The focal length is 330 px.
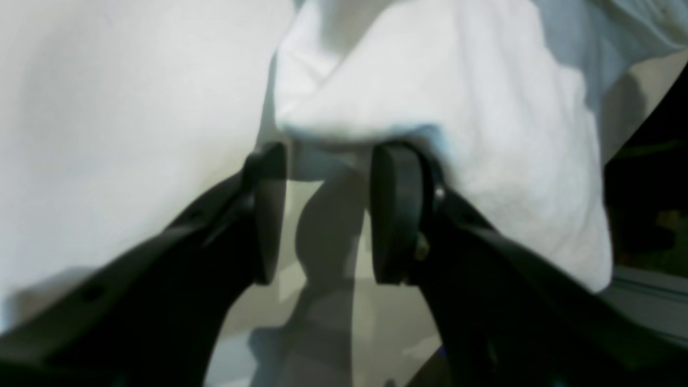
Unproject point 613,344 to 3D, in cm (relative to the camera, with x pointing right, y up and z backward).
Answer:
(3.9, -2.2, -4.8)

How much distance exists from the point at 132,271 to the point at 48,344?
0.016m

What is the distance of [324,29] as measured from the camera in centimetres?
11.2

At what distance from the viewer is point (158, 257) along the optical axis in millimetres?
64

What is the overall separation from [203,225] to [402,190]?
5.0 cm

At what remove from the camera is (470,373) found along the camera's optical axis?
3.04 inches

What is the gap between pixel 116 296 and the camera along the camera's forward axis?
5.5cm

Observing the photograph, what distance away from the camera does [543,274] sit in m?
0.063

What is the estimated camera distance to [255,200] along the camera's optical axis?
0.087 meters

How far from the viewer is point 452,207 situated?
0.287 ft

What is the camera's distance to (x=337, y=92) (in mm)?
109

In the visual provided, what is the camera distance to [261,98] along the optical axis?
0.116 meters

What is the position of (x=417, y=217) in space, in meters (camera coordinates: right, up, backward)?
(0.019, -0.006, -0.086)

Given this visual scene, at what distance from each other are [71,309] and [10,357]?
10 millimetres

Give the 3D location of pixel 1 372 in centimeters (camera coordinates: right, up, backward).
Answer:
(-4.3, -2.3, -4.0)
